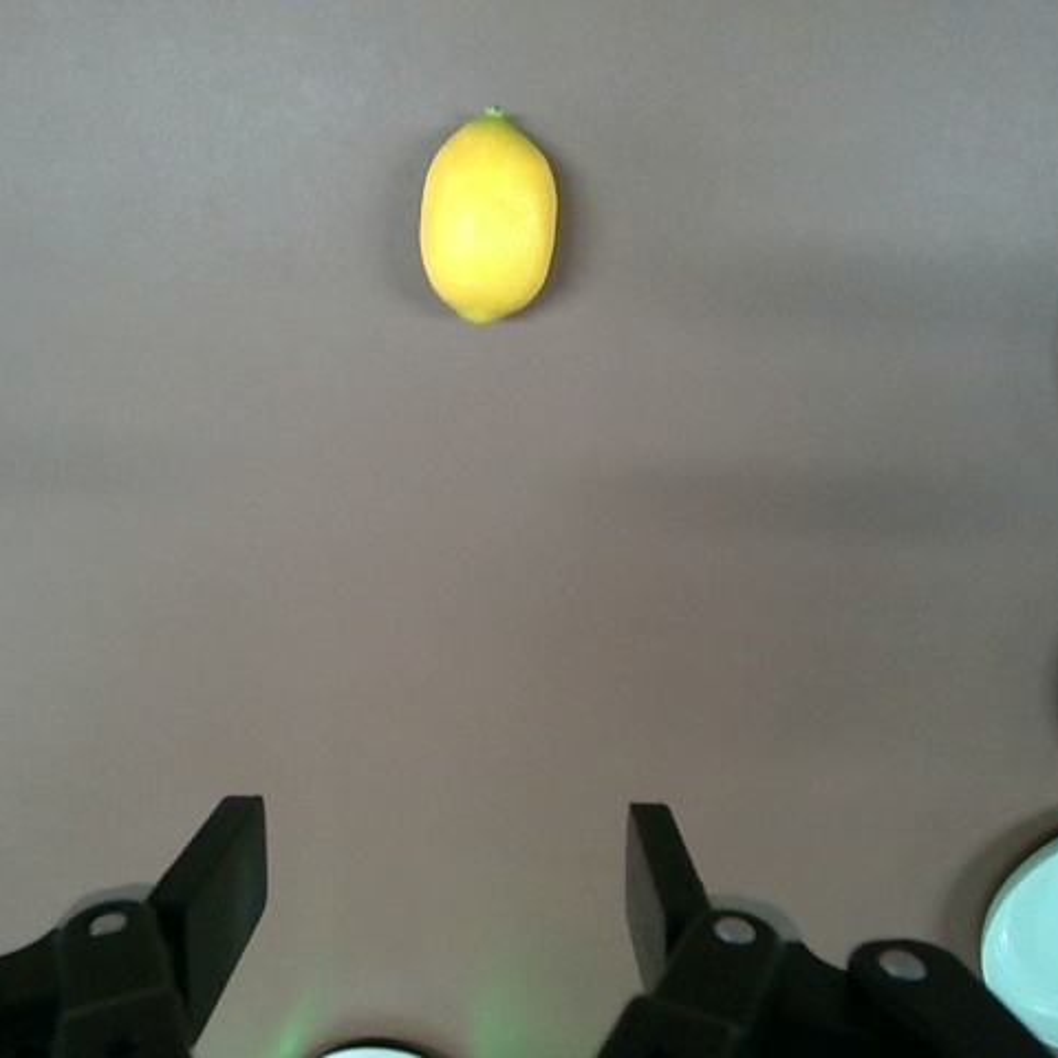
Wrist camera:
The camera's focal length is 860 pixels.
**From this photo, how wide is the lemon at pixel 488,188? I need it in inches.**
Something like 2.3 in.

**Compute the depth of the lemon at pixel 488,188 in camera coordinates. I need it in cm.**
36.6 cm or so.

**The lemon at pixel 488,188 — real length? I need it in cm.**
Somewhere around 9.4 cm.

